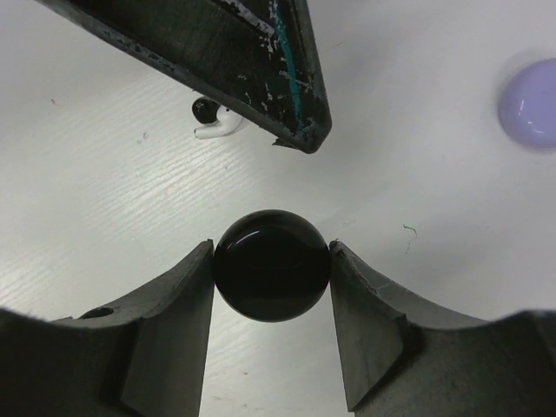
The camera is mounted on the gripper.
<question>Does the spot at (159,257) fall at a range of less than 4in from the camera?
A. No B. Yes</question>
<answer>A</answer>
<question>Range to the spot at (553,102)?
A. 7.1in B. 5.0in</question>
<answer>A</answer>
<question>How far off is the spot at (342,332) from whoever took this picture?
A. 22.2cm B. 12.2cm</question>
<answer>B</answer>
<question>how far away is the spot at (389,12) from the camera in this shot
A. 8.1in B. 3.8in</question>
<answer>A</answer>
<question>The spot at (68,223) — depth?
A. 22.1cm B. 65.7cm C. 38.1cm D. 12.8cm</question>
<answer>A</answer>
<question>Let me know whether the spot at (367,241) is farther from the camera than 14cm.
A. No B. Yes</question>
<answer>B</answer>
